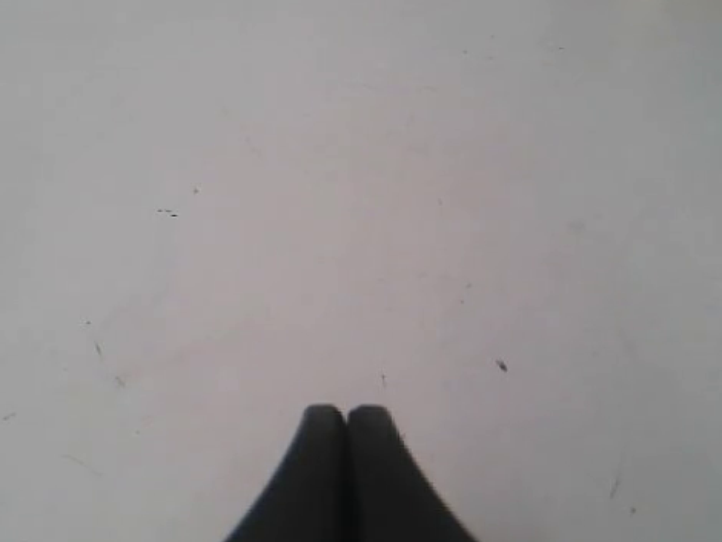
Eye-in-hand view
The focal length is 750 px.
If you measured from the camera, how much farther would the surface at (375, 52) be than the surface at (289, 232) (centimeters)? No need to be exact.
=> By about 9 centimetres.
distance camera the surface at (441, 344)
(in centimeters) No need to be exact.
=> Somewhere near 27 centimetres.
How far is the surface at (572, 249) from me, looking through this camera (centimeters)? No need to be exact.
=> It's about 30 centimetres away.
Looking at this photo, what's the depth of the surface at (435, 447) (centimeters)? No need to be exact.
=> 24 centimetres or so.
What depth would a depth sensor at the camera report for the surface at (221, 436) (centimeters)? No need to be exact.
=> About 24 centimetres.
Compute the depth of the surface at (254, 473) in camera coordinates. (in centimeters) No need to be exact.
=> About 23 centimetres.
